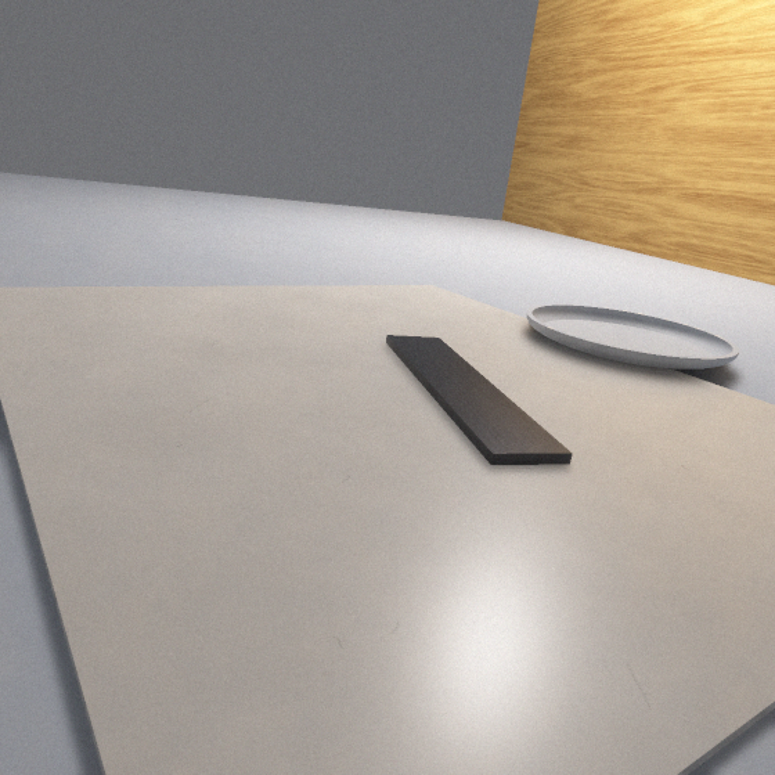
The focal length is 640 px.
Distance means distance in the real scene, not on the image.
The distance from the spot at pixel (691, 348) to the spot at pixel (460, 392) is 24.3 cm.
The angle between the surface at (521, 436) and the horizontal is 0 deg.
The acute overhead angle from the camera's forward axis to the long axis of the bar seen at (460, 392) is 17 deg.
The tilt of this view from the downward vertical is 71 deg.
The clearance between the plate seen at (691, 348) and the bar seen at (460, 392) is 7.9 cm.
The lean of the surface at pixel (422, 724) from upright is 90 deg.
